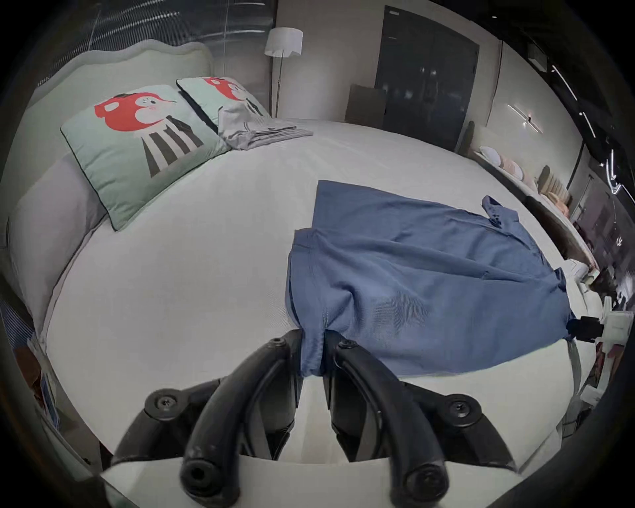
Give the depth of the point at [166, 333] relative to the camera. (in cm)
13.9 centimetres.
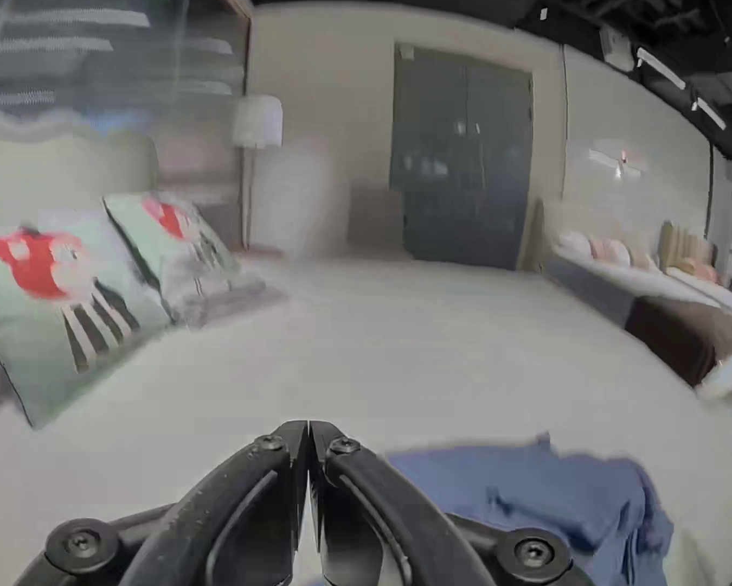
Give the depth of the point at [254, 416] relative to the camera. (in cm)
41.4 centimetres.
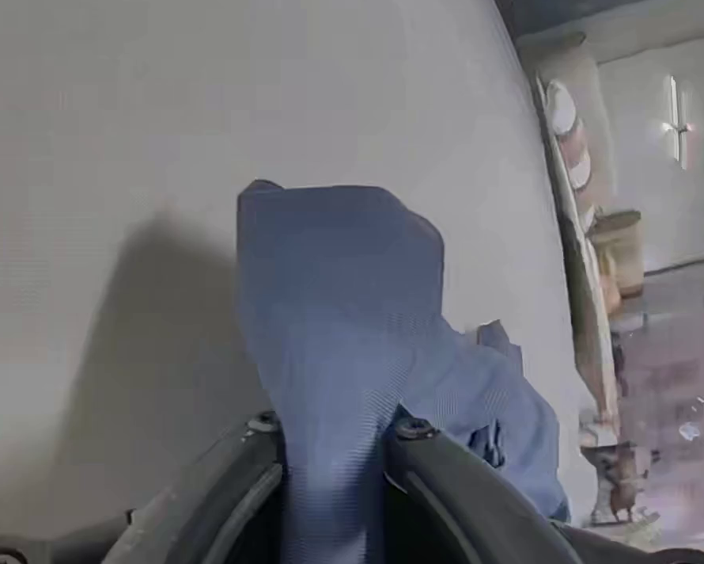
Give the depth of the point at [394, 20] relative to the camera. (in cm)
30.9 centimetres.
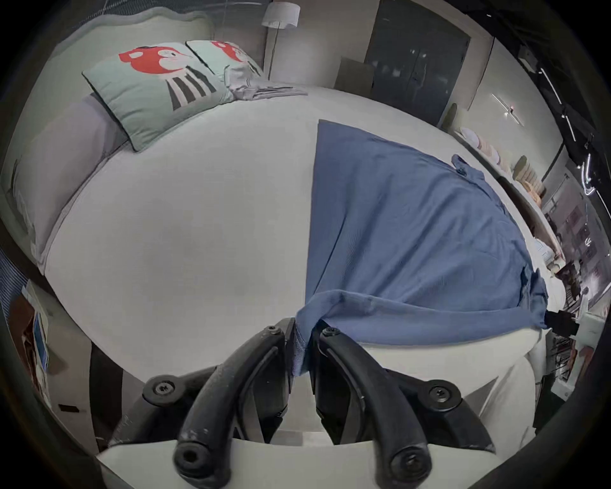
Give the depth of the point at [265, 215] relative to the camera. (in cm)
18.3 centimetres.
